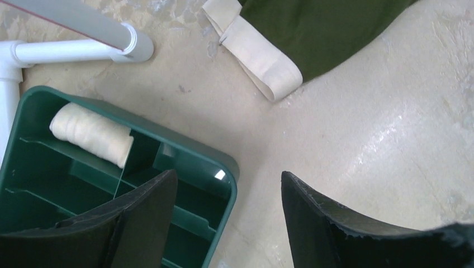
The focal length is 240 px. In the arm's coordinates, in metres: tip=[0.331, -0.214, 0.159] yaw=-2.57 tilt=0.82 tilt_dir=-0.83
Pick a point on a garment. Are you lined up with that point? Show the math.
Garment: pixel (318, 30)
Where the gripper would land, going straight down: (255, 150)
Error right in the picture: about 0.070 m
Error up in the picture: about 0.133 m
Picture right, in the arm's axes = (cos(yaw), sin(yaw)) = (cos(-2.57), sin(-2.57)) = (-0.841, -0.541)
Picture up, in the arm's axes = (-sin(yaw), cos(yaw)) = (0.541, -0.841)
Move = error right * picture right + error up * picture up = 0.070 * (-0.841, -0.541) + 0.133 * (0.541, -0.841) = (0.013, -0.150) m
New position = tip + move = (0.331, -0.214) + (0.013, -0.150) = (0.344, -0.364) m
Length of the move = sqrt(0.013^2 + (-0.150)^2) = 0.151 m
Lined up (within 0.02 m)? 0.151 >= 0.02, so no
